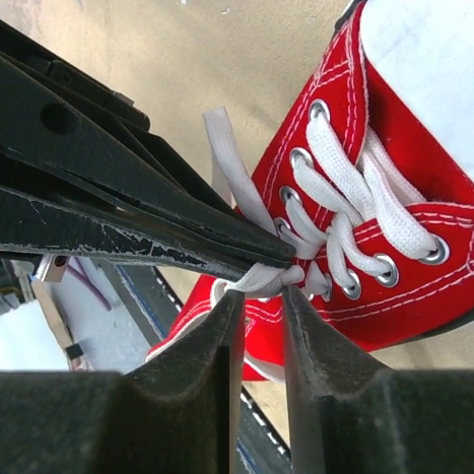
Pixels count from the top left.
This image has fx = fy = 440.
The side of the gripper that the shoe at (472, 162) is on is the right.
